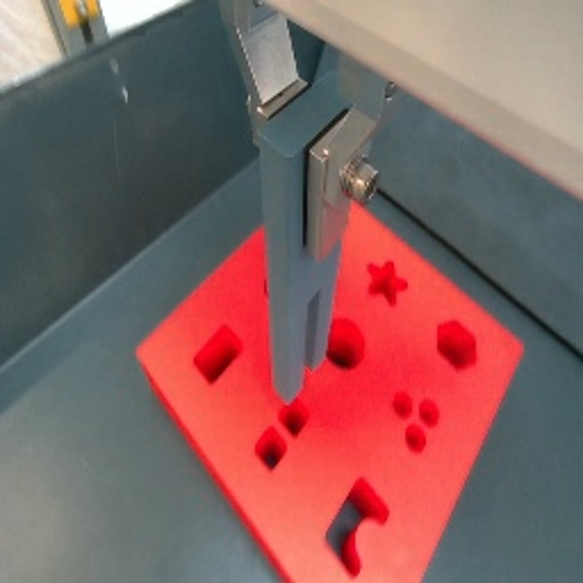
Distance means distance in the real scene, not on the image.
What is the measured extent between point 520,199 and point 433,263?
9.7cm

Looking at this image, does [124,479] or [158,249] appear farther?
[158,249]

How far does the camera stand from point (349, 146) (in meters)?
0.11

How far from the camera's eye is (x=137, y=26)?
0.32 meters

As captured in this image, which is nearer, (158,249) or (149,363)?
(149,363)

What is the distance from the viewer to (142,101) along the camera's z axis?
0.34m

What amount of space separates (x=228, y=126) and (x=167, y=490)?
0.30m

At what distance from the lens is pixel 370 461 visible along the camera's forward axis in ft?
0.82

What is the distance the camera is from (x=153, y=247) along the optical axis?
0.39m

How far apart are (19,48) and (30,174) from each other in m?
0.13

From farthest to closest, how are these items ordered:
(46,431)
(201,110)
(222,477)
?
(201,110), (46,431), (222,477)

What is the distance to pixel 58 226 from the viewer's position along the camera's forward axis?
0.32m

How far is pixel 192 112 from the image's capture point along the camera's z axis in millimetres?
379

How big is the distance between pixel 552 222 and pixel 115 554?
452mm

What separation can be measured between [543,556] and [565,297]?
18.8 centimetres

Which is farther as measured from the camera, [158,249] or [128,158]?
[158,249]

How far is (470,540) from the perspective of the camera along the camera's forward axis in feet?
0.91

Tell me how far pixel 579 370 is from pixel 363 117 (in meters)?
0.37

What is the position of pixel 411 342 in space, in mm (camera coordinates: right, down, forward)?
(105, 32, 295)

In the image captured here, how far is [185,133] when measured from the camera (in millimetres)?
380

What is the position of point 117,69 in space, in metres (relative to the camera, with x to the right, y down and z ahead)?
(-0.149, -0.148, 0.314)

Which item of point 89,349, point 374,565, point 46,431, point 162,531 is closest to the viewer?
point 374,565

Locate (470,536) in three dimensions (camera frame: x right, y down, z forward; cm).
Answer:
(14.6, 14.5, 27.8)
